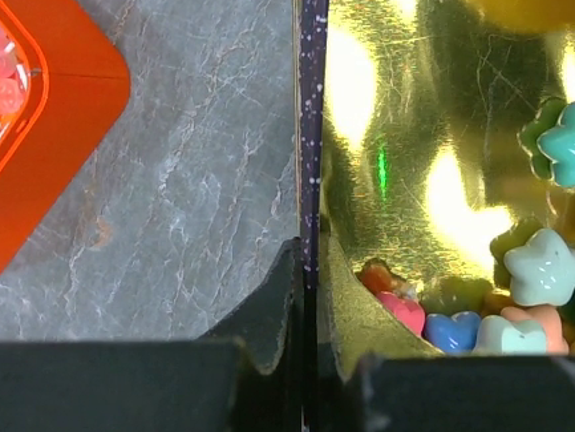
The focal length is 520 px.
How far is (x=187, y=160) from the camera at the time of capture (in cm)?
26.6

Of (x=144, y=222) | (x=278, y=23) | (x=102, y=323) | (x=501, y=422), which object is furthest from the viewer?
(x=102, y=323)

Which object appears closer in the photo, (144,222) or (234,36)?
(234,36)

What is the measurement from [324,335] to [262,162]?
0.567ft

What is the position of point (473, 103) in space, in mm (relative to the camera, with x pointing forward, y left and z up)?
(185, -68, 41)

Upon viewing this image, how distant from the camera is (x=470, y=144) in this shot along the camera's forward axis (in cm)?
18.8

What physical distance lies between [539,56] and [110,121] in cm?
20.8

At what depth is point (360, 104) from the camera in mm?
193

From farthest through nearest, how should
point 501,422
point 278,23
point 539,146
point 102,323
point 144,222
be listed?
point 102,323, point 144,222, point 278,23, point 539,146, point 501,422

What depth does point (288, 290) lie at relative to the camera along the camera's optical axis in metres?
0.103

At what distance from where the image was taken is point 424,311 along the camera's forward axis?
199mm

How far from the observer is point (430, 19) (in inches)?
7.18

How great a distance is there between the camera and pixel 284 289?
0.104m

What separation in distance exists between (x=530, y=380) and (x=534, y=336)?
0.541 feet

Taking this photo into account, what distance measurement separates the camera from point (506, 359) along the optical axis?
1.32 inches

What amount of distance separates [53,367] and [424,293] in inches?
7.05

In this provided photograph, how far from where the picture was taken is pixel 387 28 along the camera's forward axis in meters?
0.186

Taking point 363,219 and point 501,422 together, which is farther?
point 363,219

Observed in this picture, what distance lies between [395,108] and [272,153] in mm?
73

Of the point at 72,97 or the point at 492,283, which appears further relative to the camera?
the point at 72,97

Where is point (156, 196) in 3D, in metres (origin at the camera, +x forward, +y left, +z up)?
(0.278, 0.069, 0.011)

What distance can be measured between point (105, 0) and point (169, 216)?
0.383ft

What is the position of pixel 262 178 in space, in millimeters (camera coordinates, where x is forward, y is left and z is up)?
(250, 12, 18)
